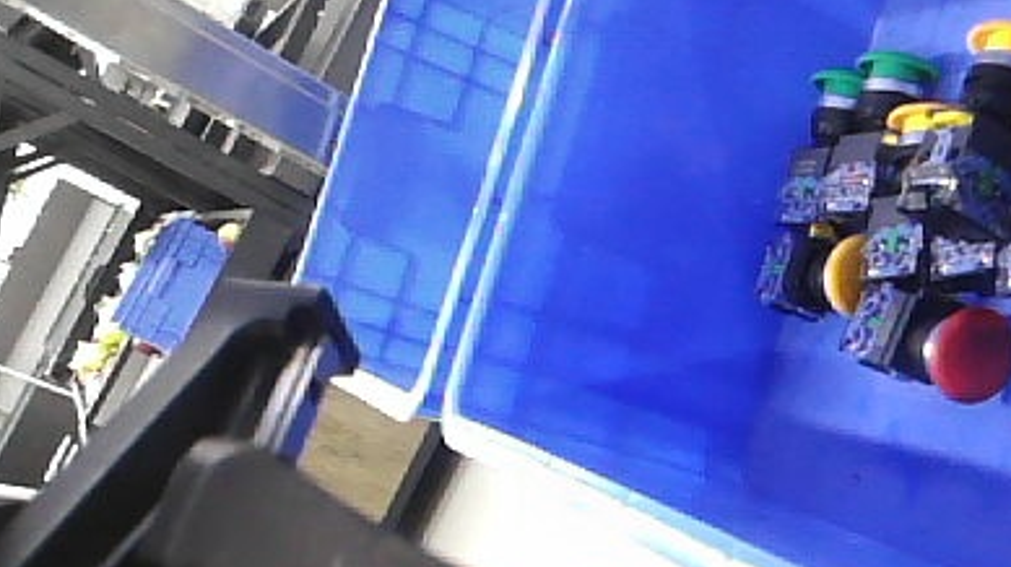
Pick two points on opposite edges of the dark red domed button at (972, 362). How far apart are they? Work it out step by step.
Real span ~ 3.7 cm
Edge pixels: (972, 308), (972, 401)
Span in pixels = 401 - 308 = 93 px
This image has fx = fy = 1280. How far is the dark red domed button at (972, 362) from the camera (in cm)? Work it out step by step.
Distance = focal length * real span / span in pixels = 1280 * 3.7 / 93 = 50.9 cm
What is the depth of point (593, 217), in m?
0.613
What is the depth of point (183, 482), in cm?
17.6
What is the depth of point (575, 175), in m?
0.607
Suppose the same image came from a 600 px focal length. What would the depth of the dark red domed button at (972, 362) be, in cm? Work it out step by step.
Distance = focal length * real span / span in pixels = 600 * 3.7 / 93 = 23.9 cm
